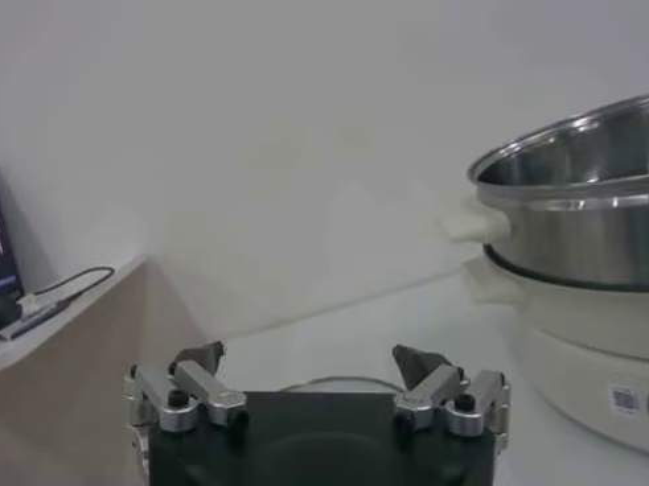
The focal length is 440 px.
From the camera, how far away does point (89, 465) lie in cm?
86.9

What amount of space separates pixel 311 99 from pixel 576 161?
0.37 metres

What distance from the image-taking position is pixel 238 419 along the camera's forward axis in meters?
0.15

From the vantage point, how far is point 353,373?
56.7cm

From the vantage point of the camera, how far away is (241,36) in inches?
25.27

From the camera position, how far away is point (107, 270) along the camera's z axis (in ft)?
2.02

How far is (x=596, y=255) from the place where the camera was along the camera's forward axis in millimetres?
293

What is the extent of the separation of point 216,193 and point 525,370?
50.4 centimetres

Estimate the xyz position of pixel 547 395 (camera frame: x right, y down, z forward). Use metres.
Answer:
(0.200, 0.138, 0.405)

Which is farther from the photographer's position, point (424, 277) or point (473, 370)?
point (424, 277)

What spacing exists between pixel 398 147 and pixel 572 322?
1.347 feet

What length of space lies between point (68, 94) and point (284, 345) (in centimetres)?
53.2

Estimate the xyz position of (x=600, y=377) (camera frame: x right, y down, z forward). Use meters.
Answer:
(0.204, 0.100, 0.336)

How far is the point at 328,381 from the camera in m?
0.57

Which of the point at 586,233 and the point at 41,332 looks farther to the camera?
the point at 41,332

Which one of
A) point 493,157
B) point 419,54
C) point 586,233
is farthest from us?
point 419,54

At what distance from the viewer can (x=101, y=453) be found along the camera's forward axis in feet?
2.82
